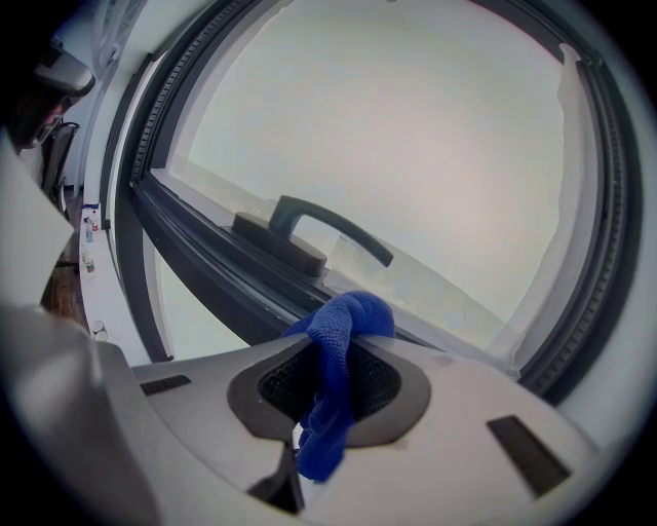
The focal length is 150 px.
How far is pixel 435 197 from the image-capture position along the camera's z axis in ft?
0.45

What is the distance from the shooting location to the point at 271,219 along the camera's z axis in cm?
15.1

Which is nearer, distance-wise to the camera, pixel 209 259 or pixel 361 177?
pixel 209 259

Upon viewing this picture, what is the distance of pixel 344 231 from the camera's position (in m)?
0.14

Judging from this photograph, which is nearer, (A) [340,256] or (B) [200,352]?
(A) [340,256]

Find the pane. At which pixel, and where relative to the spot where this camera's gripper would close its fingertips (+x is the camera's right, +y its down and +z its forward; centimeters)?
(411,135), offset (9.3, -18.5, 2.3)

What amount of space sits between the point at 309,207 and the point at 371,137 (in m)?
0.10

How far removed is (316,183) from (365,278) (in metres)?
0.12

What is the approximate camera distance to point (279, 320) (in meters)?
0.12

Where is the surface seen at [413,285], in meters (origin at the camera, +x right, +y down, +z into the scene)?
(0.093, 0.030, 0.162)

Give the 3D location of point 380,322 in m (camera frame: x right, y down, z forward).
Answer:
(0.035, 0.045, 0.102)

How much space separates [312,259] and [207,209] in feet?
0.55

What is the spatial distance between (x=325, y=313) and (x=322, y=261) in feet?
0.21

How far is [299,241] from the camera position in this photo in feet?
0.51

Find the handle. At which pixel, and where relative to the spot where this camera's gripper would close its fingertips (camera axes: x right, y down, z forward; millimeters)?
(340,223), offset (15, -84, 30)

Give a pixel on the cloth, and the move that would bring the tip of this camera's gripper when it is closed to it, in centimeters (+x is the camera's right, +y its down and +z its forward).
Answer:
(344,334), offset (1.5, -0.8, -2.0)

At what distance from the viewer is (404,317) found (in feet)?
0.51

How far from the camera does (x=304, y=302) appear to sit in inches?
5.05

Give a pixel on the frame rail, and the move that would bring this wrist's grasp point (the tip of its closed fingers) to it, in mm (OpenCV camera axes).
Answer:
[206, 258], offset (-114, -53, 21)

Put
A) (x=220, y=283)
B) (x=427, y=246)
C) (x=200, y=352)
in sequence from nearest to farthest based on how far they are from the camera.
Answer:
1. (x=220, y=283)
2. (x=427, y=246)
3. (x=200, y=352)

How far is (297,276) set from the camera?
140 millimetres
